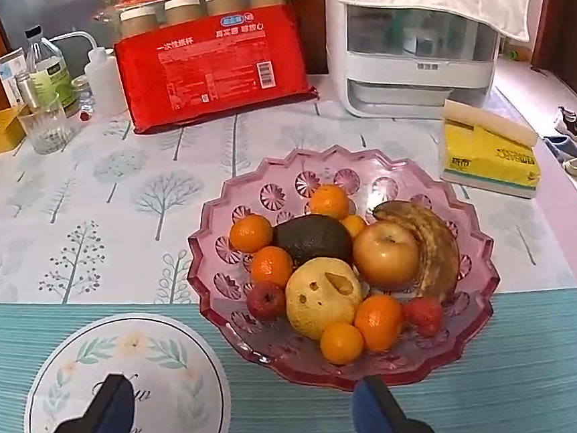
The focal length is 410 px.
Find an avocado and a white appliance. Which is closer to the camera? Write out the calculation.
Avocado: pixel (312, 238), depth ~ 37.4 cm
White appliance: pixel (416, 67), depth ~ 48.4 cm
Compare the depths: 37.4 < 48.4
Closer to the camera: avocado
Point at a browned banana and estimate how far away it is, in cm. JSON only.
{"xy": [433, 241], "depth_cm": 34.0}
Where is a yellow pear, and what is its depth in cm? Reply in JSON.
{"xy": [322, 298], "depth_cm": 31.7}
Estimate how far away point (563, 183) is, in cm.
45.8
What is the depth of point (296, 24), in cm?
62.4
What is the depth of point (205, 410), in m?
0.339
